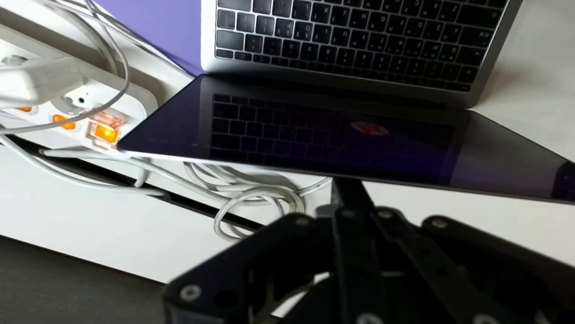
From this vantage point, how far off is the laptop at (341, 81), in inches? It's about 13.9in away.
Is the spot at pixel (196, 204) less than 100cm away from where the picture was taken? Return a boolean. True
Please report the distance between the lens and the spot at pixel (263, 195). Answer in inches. 15.7in.
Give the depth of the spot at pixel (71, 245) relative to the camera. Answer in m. About 0.481m.
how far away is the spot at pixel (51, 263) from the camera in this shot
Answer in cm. I'd say 48.5cm.
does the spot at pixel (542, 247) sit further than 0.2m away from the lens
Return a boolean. True
